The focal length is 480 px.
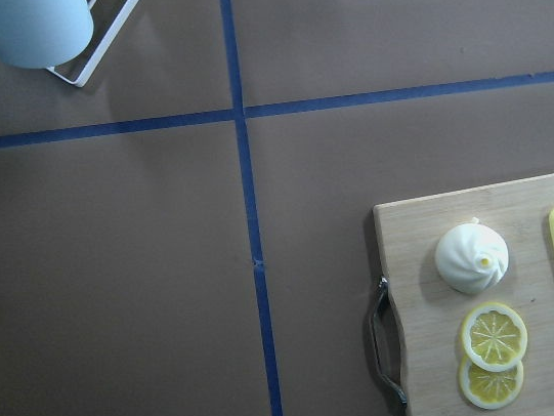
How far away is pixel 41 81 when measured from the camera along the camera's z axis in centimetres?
42.6

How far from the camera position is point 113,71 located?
0.427 metres

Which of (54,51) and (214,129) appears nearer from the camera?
(54,51)

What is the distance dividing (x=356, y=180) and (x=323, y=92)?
0.085 meters

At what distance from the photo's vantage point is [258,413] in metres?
0.427

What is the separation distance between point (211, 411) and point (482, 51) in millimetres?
408

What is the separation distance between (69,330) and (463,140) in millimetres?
392

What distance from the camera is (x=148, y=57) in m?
0.428

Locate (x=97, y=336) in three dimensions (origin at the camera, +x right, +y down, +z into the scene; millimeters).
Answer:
(-158, 114, 425)

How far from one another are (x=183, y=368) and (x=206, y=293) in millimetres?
69

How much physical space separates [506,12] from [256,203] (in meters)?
0.289

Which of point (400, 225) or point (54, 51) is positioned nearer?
point (54, 51)

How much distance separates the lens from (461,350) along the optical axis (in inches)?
16.39

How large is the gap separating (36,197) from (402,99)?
337 millimetres

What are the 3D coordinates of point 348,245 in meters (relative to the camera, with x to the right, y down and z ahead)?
(0.065, 0.034, 0.429)

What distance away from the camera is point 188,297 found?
0.427m

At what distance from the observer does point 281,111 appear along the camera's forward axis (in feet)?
1.409

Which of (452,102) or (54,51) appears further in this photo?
(452,102)

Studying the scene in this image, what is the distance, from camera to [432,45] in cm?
43.2

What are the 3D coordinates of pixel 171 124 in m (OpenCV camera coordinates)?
(-0.094, -0.074, 0.428)

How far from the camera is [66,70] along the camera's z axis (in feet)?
1.388
